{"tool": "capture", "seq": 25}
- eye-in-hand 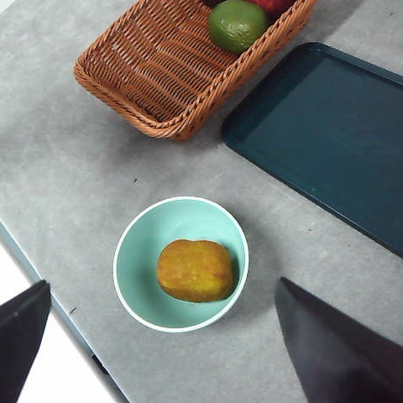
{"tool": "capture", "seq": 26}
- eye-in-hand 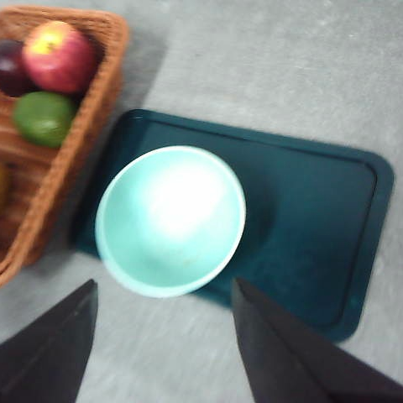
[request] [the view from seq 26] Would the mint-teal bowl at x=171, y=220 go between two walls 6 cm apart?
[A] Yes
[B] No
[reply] B
